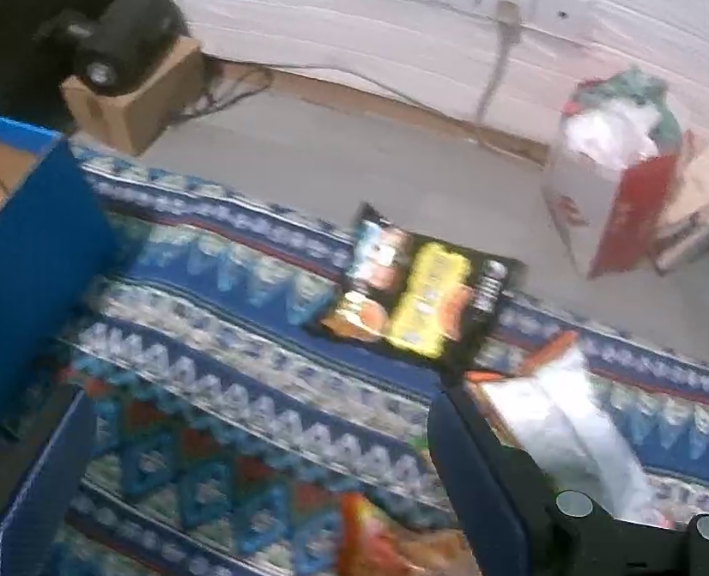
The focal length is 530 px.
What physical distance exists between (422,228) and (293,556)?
0.624m

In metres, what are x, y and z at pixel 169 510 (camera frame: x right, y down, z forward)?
(-0.098, 0.126, 0.264)

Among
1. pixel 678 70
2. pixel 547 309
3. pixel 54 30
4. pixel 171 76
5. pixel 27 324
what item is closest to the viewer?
pixel 27 324

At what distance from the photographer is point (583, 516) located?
0.241 feet

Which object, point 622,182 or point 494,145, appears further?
point 494,145

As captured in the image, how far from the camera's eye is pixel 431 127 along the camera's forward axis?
0.926 metres

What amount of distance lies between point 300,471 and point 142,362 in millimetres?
112

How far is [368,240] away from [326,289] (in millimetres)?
44

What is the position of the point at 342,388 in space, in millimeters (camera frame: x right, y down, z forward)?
(-7, 59, 311)

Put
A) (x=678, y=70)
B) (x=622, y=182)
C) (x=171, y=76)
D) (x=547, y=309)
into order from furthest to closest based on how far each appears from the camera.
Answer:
(x=171, y=76) → (x=678, y=70) → (x=622, y=182) → (x=547, y=309)

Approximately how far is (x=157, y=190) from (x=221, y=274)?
0.094 m

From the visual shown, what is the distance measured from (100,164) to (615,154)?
0.577 metres

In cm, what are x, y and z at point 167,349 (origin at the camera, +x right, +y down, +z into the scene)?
(-11.0, 3.8, 29.9)

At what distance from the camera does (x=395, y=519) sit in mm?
281

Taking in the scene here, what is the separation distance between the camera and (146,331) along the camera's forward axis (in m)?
0.302

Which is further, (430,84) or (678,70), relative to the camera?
(430,84)

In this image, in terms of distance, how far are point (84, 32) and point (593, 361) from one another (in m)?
0.898

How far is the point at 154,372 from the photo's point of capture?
29.2 centimetres

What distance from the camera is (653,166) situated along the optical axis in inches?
23.00

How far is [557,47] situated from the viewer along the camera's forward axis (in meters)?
0.712

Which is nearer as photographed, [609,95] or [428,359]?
[428,359]

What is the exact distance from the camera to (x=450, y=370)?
0.291 meters

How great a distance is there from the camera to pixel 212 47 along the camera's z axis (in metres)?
0.950
